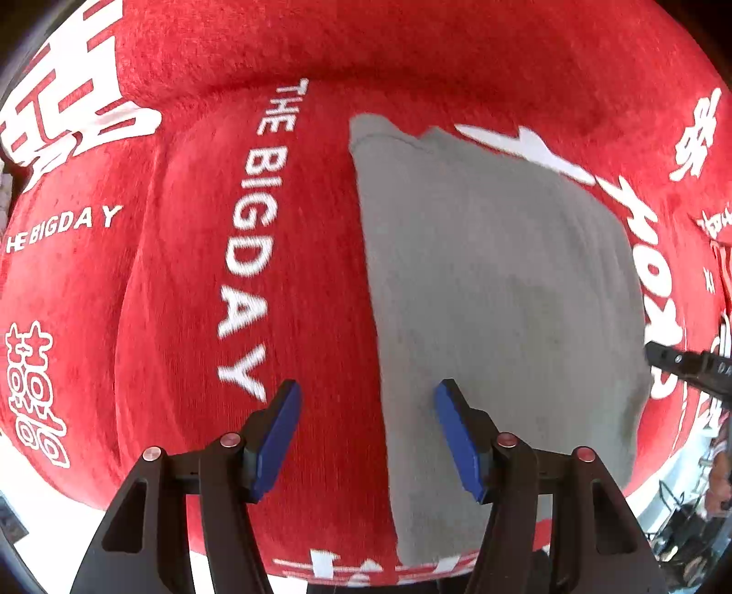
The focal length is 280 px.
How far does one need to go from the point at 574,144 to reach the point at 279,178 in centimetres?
33.6

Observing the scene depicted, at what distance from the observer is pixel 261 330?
170mm

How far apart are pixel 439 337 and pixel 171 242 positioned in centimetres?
20.8

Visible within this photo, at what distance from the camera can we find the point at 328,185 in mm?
189

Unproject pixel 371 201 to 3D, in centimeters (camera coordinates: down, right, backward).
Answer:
(-7.2, 0.3, -17.3)

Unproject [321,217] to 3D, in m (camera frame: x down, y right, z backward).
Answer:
(-0.064, -0.031, -0.184)

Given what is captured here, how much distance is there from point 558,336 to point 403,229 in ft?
0.421

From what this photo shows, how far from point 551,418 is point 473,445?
0.374ft

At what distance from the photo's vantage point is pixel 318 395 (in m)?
0.166

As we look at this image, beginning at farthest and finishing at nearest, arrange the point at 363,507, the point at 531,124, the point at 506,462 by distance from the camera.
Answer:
the point at 531,124
the point at 363,507
the point at 506,462

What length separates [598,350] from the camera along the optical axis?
159 mm

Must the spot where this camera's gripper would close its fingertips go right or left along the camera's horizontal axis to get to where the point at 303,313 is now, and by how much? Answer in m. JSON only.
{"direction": "left", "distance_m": 0.039}

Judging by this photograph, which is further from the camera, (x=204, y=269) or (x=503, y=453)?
(x=204, y=269)

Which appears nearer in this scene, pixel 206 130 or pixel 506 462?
pixel 506 462

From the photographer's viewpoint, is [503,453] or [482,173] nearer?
[503,453]

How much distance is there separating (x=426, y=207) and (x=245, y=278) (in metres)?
0.129

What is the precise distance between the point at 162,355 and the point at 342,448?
0.474ft

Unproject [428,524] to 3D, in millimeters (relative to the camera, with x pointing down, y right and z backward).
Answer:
(130, 38, -133)

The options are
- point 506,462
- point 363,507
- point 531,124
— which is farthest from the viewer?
point 531,124

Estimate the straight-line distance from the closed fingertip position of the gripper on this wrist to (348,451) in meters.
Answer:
0.062

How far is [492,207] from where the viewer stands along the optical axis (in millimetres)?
178

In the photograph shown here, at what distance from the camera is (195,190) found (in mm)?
187

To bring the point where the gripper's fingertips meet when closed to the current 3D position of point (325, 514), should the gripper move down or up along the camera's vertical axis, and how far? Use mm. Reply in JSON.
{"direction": "down", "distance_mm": 102}

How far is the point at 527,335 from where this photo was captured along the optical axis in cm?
15.8

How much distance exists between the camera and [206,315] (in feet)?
0.558

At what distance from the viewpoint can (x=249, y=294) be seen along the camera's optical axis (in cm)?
17.3

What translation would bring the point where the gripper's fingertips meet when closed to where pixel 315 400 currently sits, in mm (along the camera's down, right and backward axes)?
(19, -31, -34)
